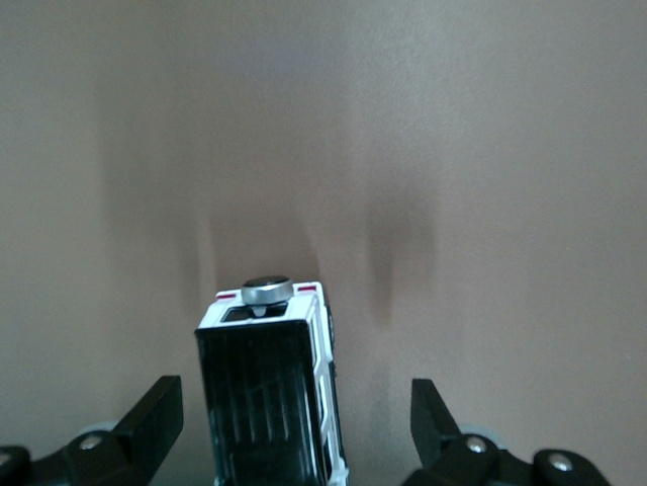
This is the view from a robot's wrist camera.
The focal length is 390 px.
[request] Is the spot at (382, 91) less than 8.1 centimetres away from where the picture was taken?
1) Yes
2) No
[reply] 2)
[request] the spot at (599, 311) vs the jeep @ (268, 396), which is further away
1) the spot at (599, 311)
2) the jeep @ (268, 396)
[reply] 1)
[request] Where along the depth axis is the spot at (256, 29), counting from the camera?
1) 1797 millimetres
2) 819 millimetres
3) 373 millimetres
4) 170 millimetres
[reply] 4)
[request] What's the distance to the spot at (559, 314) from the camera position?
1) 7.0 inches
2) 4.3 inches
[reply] 1)
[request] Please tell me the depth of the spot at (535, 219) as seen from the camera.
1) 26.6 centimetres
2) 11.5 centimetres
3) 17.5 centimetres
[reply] 3)
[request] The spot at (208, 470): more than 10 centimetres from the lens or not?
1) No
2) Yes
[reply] 2)
